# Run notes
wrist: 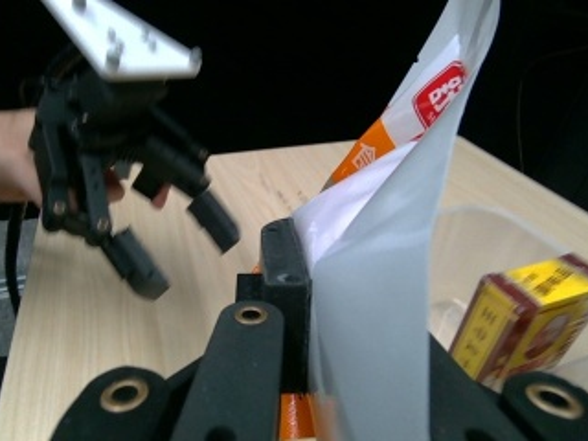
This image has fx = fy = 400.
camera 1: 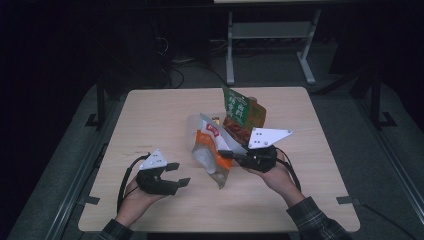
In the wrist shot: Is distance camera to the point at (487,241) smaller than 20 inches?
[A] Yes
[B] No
A
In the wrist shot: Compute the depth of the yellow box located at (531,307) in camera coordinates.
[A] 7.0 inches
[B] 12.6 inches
A
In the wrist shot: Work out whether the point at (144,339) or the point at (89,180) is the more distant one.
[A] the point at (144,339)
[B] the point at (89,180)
A
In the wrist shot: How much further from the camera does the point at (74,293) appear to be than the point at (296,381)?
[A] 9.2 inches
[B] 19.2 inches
A
